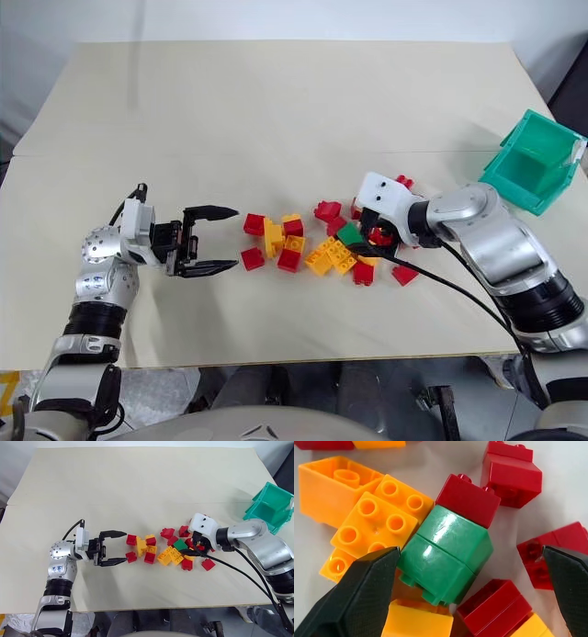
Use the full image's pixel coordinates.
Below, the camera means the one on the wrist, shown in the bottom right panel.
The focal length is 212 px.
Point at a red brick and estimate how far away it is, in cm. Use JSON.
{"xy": [468, 500], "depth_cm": 10.4}
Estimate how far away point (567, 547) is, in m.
0.109
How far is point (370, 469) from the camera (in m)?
0.114
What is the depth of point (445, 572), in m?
0.094
